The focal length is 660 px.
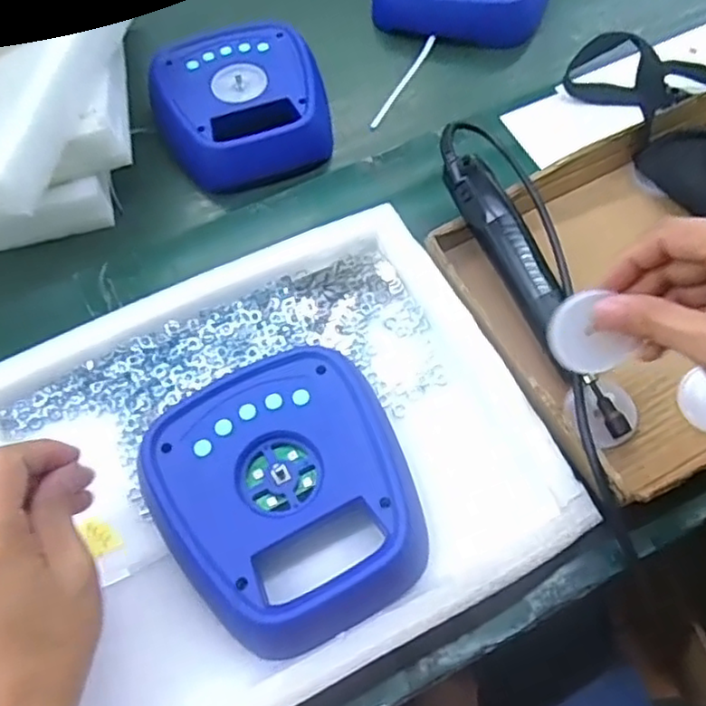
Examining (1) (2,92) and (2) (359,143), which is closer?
(1) (2,92)

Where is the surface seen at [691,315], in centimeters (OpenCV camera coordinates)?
(18.3, -2.0, 35.7)

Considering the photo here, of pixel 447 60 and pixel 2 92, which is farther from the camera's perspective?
pixel 447 60

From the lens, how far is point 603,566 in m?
0.434

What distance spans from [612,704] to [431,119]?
54.3cm

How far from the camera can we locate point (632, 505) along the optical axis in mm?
426

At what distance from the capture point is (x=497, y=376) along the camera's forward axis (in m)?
0.467

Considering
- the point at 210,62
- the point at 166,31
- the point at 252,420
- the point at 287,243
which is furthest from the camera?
the point at 166,31

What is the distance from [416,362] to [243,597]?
204 mm

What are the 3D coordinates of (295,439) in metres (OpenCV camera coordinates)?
(-0.037, 0.056, 0.430)

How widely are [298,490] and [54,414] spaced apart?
195 millimetres

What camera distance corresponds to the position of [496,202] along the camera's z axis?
1.692ft

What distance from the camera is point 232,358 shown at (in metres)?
0.492

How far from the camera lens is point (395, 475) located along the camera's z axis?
409mm

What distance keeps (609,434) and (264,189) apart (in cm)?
36.4

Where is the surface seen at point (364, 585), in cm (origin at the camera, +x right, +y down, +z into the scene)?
(0.7, 13.6, 38.8)

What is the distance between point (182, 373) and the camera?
487mm

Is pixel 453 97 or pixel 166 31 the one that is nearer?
pixel 453 97

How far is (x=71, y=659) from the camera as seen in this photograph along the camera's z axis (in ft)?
1.075

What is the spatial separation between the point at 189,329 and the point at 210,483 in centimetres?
13.7

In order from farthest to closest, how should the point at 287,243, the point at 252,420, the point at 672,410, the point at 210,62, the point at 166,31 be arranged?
the point at 166,31 > the point at 210,62 > the point at 287,243 > the point at 672,410 > the point at 252,420

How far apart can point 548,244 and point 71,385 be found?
1.229 ft

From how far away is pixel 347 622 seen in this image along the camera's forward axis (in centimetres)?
38.6
